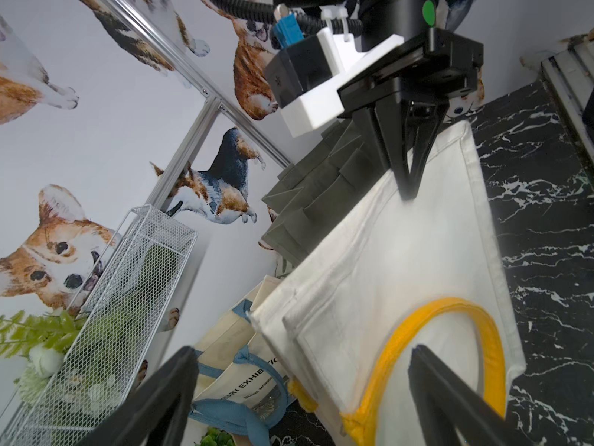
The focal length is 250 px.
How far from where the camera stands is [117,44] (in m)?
0.631

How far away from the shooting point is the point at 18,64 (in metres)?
0.495

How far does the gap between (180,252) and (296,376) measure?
439mm

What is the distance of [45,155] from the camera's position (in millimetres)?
499

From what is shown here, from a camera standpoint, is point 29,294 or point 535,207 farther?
point 29,294

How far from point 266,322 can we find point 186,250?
0.441 metres

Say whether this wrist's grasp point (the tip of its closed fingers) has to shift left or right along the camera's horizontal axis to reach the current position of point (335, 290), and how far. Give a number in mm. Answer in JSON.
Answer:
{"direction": "right", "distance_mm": 19}

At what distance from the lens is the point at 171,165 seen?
2.067 ft

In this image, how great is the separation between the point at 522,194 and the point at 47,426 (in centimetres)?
80.3

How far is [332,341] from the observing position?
14.5 cm

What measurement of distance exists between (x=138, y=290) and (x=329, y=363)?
0.426 metres

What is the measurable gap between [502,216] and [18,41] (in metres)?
0.983

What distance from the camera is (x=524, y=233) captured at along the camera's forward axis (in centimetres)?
41.0

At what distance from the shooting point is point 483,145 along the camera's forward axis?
0.536 m

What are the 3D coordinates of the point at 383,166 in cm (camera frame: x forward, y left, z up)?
(21.0, -7.4, 4.5)

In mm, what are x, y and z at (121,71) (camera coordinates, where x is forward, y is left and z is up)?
(624, 434, 351)

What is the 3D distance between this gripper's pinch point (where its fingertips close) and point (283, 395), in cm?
39.9

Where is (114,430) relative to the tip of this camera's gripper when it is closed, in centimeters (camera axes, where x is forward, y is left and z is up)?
(-3.6, 4.6, 0.3)

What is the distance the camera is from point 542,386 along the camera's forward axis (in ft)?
1.051

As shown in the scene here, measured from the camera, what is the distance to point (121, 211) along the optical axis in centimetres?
56.9

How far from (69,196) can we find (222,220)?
0.332 metres

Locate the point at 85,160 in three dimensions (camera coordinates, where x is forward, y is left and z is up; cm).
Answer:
(54.2, 44.8, 12.6)

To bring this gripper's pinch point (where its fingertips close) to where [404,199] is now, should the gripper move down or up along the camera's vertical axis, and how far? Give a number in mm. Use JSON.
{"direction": "up", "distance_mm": 68}

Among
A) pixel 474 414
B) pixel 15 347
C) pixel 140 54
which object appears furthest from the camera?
pixel 140 54

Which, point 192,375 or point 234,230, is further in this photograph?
point 234,230

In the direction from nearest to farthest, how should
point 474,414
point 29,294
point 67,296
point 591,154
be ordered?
point 474,414 < point 591,154 < point 29,294 < point 67,296

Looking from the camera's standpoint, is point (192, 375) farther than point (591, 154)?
No
